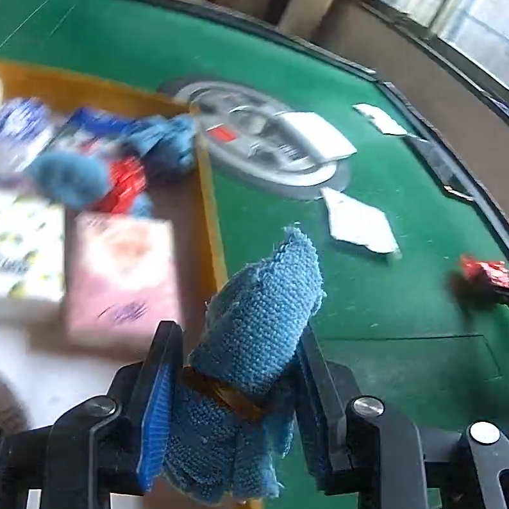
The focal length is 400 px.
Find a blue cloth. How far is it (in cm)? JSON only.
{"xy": [165, 143], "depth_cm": 25.3}
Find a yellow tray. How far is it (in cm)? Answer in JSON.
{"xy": [83, 88], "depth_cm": 27.8}
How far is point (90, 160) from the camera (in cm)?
21.2
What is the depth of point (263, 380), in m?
0.10
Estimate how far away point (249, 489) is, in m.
0.09
